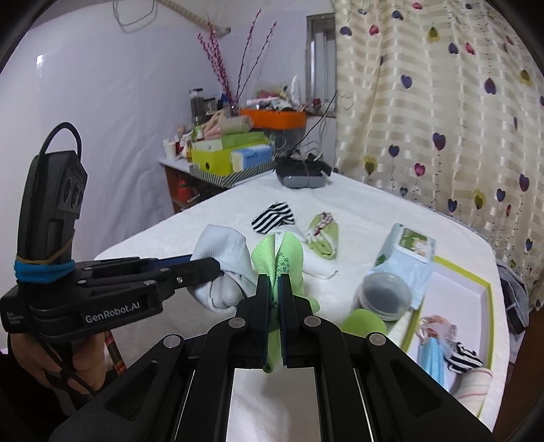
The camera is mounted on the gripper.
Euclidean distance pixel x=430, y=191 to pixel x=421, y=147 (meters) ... 0.173
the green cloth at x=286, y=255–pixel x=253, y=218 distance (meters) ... 0.331
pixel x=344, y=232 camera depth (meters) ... 0.410
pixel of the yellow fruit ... Can't see any yellow fruit
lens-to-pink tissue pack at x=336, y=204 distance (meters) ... Not in this picture
